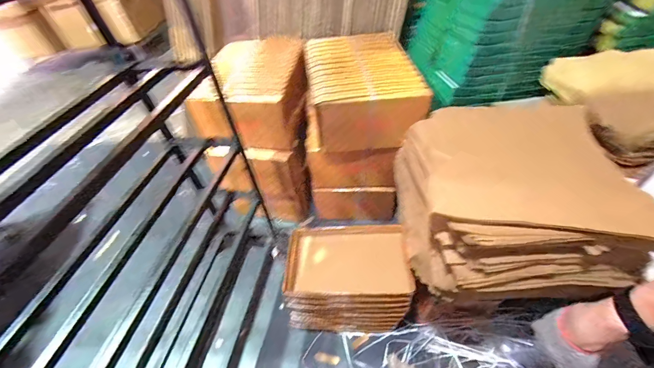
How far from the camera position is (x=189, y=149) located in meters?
0.961

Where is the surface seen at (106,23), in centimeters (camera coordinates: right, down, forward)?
(-49.2, -35.9, 65.0)

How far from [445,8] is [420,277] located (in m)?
0.980

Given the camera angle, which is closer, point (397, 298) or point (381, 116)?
point (397, 298)

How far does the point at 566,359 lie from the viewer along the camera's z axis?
48.0cm

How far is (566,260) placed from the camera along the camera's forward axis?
529 millimetres

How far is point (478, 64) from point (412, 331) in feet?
3.020

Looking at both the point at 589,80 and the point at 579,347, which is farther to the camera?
the point at 589,80

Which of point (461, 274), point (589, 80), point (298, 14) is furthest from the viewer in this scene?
point (298, 14)

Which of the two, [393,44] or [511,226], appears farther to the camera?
[393,44]

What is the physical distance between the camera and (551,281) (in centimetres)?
57.5

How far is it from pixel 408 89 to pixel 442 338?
811mm

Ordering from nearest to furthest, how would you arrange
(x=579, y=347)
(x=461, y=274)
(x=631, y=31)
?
(x=579, y=347), (x=461, y=274), (x=631, y=31)

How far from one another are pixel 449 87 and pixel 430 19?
324mm

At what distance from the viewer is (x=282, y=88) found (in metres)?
0.953

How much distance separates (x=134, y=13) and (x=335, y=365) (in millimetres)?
1119

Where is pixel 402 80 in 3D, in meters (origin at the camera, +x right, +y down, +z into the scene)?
(0.244, -0.332, 0.936)

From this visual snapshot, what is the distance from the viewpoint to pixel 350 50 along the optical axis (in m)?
1.098

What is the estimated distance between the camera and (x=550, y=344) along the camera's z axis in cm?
49.7

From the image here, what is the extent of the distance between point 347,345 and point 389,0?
1.314m

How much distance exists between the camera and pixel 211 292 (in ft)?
3.561

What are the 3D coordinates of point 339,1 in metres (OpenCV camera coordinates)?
(0.052, -0.744, 1.185)

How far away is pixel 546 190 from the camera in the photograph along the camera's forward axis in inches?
32.65
